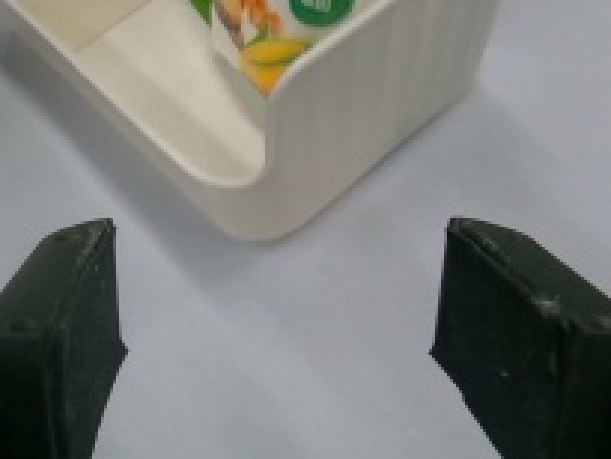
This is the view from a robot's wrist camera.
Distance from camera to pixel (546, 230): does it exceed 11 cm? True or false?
True
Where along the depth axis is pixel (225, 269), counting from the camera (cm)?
24.1
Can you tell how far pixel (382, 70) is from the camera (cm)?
20.1
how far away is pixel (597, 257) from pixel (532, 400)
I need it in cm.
16.5
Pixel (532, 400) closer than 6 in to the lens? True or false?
True
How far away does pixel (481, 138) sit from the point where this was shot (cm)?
26.2
